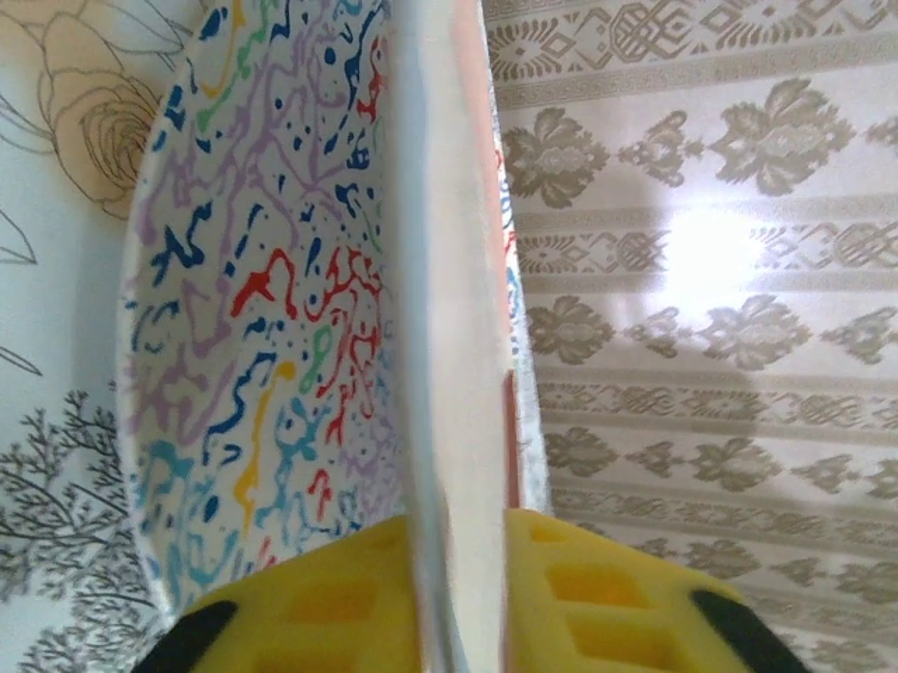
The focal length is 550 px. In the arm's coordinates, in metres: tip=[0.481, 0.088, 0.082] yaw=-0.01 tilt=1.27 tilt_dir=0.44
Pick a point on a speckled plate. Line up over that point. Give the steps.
Speckled plate: at (253, 309)
Going straight down, the gripper lands at: (199, 504)
Gap right in the image ~ 0.015 m
Gap up in the image ~ 0.041 m
Image right, in the arm's axes = (cos(yaw), sin(yaw)) = (cos(-0.01), sin(-0.01)) = (1.000, -0.010)
Image up, in the arm's axes = (-sin(yaw), cos(yaw)) = (0.010, 1.000)
Move = gap right * image right + gap up * image up = 0.015 * (1.000, -0.010) + 0.041 * (0.010, 1.000) = (0.015, 0.041) m
Goal = tip + move = (0.481, 0.088) + (0.015, 0.041) = (0.496, 0.129) m
Distance to move = sqrt(0.015**2 + 0.041**2) = 0.044 m
Already lined up (within 0.02 m)? 0.044 >= 0.02, so no
